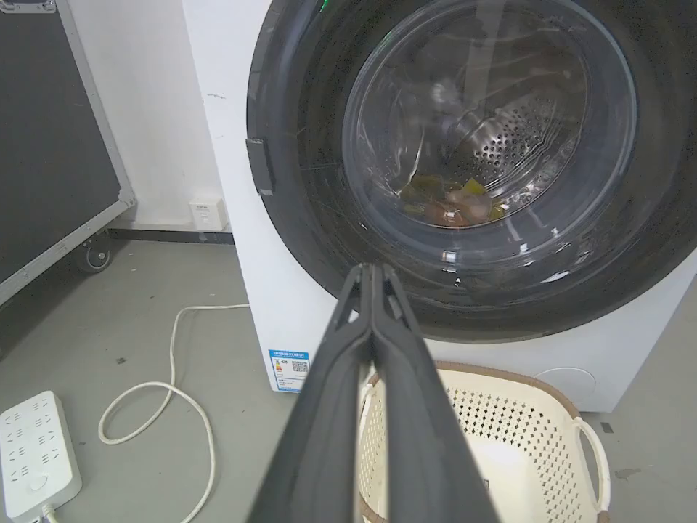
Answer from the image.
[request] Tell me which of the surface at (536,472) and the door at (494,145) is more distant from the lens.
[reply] the surface at (536,472)
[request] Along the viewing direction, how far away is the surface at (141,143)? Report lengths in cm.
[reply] 104.8 cm
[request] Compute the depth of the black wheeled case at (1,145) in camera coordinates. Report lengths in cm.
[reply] 75.5 cm
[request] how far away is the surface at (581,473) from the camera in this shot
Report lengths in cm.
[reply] 41.9 cm
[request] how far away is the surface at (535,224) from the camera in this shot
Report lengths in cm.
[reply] 42.5 cm
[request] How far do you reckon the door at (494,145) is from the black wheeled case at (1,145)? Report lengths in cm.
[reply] 96.7 cm
